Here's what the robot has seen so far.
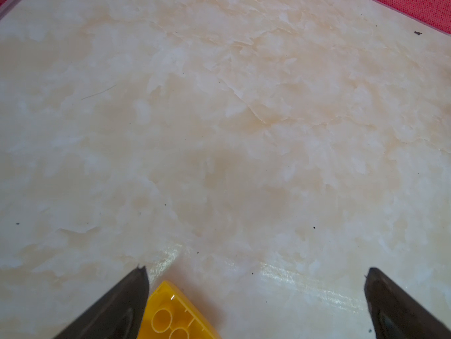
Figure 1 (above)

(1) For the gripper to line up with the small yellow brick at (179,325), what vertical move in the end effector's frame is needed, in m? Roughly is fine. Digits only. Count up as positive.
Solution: -0.08
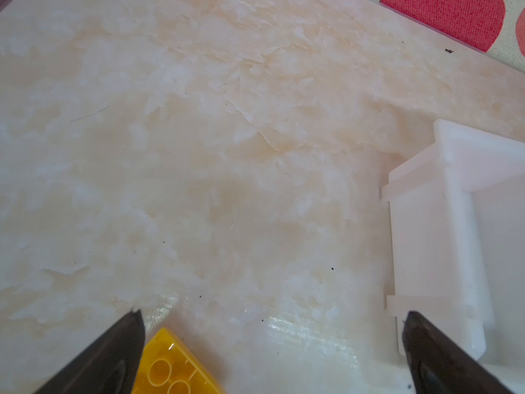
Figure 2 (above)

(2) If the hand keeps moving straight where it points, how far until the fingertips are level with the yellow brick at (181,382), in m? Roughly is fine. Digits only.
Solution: 0.03
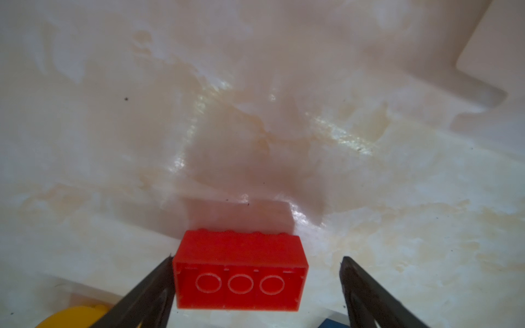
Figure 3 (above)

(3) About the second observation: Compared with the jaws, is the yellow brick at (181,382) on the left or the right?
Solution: left
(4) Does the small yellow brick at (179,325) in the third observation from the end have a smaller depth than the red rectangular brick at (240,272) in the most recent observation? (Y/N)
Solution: N.
